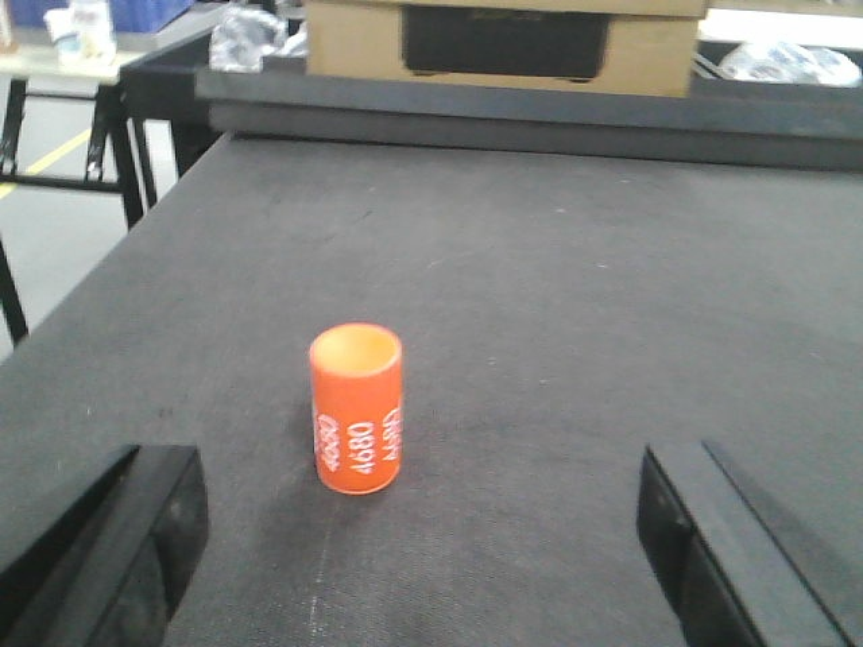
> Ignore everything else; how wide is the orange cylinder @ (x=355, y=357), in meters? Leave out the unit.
0.045
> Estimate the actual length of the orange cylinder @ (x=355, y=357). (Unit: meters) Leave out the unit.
0.090
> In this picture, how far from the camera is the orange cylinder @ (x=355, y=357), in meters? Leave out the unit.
0.329
